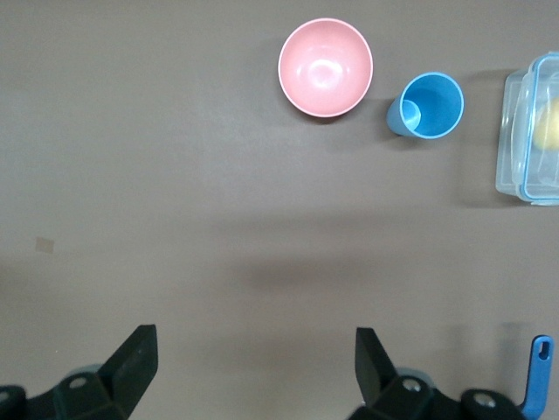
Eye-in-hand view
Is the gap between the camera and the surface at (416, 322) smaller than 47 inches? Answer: yes
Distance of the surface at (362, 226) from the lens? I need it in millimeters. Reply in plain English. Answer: From the lens, the surface at (362, 226) is about 563 millimeters away.
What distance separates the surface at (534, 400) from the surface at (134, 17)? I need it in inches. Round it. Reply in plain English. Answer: A straight line from the surface at (534, 400) to the surface at (134, 17) would be 34 inches long.
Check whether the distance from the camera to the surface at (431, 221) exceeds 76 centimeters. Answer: no
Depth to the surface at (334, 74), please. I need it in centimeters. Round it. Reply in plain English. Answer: The surface at (334, 74) is at a depth of 52 centimeters.
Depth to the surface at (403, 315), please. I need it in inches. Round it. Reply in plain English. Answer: Relative to the camera, the surface at (403, 315) sits at a depth of 23 inches.
